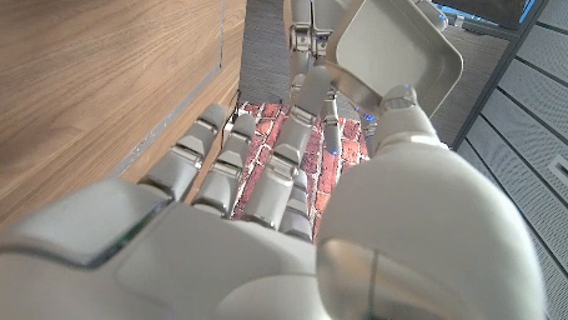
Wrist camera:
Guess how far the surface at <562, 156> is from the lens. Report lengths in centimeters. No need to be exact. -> approximately 135 centimeters
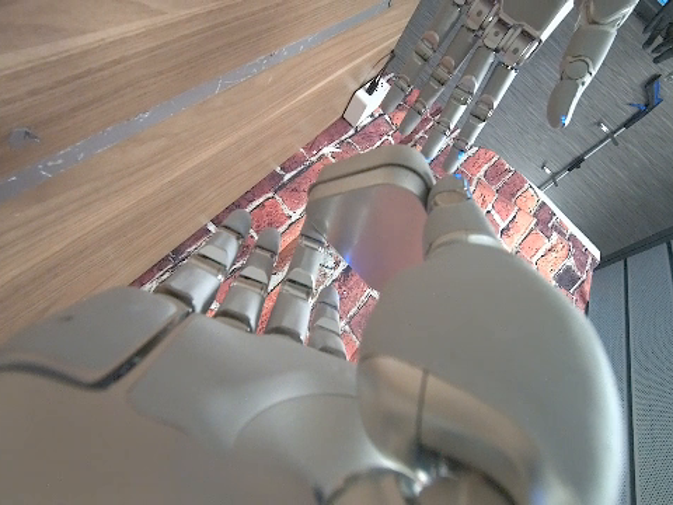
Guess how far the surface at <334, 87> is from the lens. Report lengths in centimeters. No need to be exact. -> approximately 65 centimeters
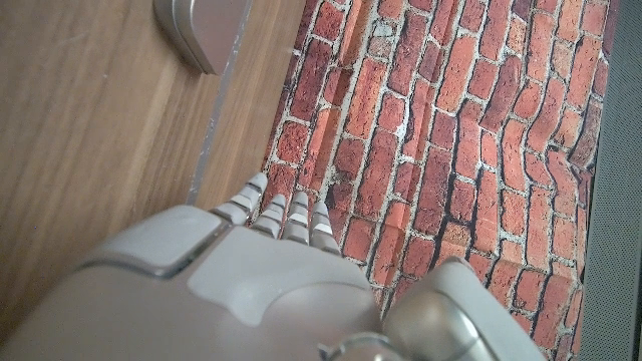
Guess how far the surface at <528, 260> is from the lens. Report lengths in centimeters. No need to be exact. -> approximately 51 centimeters
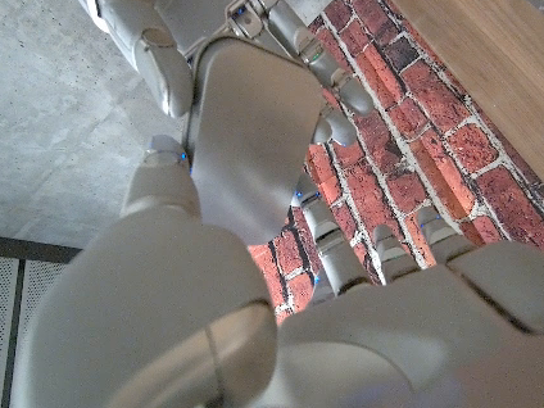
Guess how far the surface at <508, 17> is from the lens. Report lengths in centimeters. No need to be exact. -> approximately 29 centimeters
